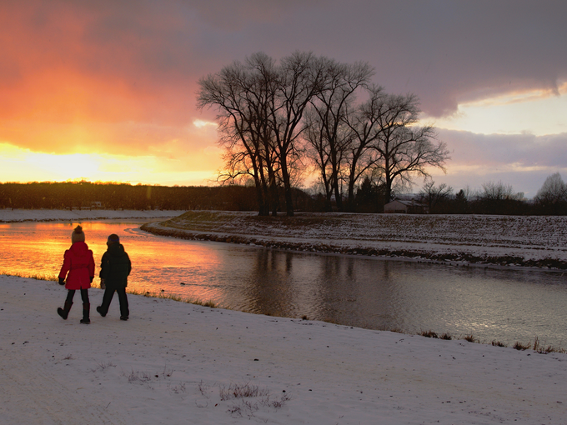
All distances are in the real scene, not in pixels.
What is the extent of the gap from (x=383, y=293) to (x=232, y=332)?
8.28 meters

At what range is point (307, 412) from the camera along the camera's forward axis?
15.5 feet

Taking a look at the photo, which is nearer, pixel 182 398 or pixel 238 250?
pixel 182 398

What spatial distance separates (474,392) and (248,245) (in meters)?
29.4

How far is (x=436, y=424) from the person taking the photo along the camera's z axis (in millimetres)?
4594

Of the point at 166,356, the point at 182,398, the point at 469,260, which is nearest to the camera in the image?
the point at 182,398

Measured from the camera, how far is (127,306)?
28.6 feet

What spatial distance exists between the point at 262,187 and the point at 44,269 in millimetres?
33610

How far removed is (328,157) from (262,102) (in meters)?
11.3

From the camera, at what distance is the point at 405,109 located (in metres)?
47.7

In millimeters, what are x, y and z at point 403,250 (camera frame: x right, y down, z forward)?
(8091, 2562, 27109)

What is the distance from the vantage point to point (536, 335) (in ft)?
32.4

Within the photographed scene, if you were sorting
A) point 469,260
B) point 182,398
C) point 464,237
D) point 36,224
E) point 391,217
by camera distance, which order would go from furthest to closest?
point 36,224 → point 391,217 → point 464,237 → point 469,260 → point 182,398

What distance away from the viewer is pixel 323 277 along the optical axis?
18684mm

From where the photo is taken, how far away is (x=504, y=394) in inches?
226

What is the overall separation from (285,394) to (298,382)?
1.81ft

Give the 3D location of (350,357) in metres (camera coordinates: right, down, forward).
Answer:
(1.18, 2.56, 7.05)

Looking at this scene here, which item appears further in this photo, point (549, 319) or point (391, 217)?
point (391, 217)

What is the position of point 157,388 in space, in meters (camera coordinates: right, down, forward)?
(-1.62, 2.26, 5.08)

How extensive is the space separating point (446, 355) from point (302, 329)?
2.96m

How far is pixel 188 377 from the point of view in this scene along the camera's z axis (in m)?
5.59

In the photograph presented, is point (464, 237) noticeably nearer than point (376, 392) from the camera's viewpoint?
No

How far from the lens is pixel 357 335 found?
857cm
